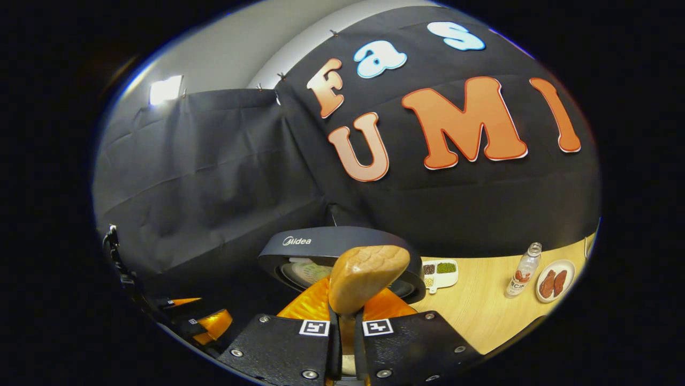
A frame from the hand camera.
**Which of the two, point <233, 224> or point <352, 68>, is further from the camera?
A. point <352, 68>
B. point <233, 224>**
B

**Which of the two, point <480, 142> or point <305, 309>, is further from the camera?
A. point <480, 142>
B. point <305, 309>**
A

**Which of the two, point <257, 121> or point <357, 88>, is further from the camera?
A. point <357, 88>
B. point <257, 121>**
B

**Tell me the distance from the camera to point <352, 195>.
A. 873 millimeters
B. 548 millimeters
C. 344 millimeters
D. 1389 millimeters**
A

**how far away is point <305, 309> from point <233, 224>
A. 443 millimeters
B. 115 millimeters
C. 867 millimeters
D. 226 millimeters**
C

**Based on this photo, what's the distance between point <352, 68> and point <257, 121>?
A. 726 millimeters
B. 1465 millimeters
C. 2958 millimeters
D. 5973 millimeters**
A

